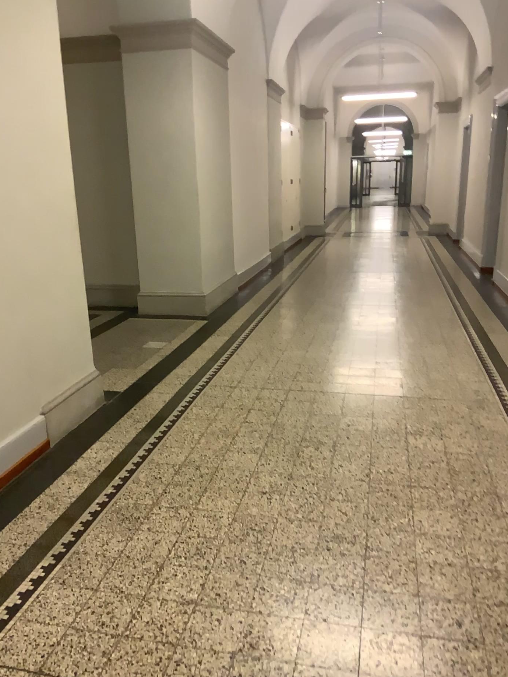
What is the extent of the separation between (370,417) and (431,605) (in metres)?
1.67

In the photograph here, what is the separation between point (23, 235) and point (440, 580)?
2635 millimetres

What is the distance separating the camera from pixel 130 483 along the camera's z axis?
300cm

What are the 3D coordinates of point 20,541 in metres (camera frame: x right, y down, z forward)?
(-1.01, 0.88, 2.54)

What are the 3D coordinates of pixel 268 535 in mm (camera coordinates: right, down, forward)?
(65, 856, 2548)

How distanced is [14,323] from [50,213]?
73 centimetres

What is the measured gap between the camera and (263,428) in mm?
3602

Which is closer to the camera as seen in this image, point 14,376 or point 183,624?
point 183,624

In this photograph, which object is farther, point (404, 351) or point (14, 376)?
point (404, 351)

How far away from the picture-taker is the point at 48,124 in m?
3.37

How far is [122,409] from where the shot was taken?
12.9ft

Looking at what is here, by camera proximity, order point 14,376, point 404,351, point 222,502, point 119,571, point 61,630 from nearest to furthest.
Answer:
1. point 61,630
2. point 119,571
3. point 222,502
4. point 14,376
5. point 404,351

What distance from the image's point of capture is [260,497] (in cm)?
285

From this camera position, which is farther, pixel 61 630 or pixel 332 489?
pixel 332 489

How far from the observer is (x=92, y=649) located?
1952mm

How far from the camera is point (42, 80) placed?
10.8 feet

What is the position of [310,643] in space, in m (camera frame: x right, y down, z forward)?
(0.19, 1.01, 1.96)

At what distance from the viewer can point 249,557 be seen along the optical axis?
7.88 ft

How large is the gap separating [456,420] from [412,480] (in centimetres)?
86

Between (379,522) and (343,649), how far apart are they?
2.51 feet

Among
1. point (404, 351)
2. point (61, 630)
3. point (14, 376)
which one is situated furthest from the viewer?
point (404, 351)

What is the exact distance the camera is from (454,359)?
4776 mm

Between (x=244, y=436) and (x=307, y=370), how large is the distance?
46.8 inches
